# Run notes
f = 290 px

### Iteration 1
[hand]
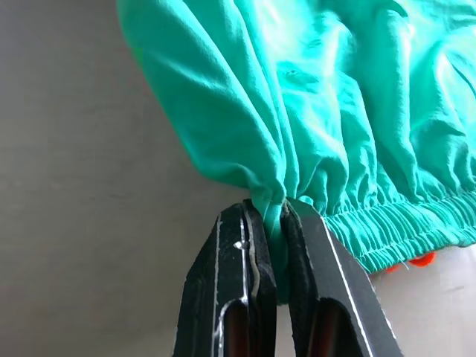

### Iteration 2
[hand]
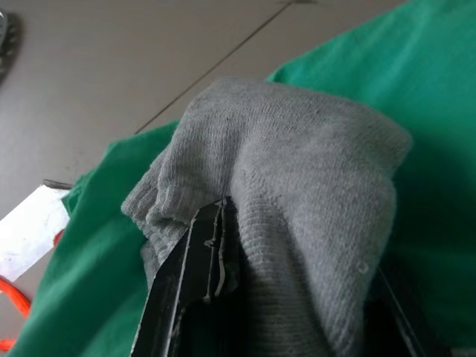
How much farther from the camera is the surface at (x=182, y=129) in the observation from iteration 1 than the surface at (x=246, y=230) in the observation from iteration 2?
2.2 centimetres
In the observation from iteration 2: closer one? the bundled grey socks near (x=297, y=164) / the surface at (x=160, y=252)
the bundled grey socks near (x=297, y=164)
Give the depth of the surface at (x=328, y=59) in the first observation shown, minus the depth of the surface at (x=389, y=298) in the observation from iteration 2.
7.5 centimetres
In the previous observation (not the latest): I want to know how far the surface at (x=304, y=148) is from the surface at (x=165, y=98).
approximately 5.0 centimetres
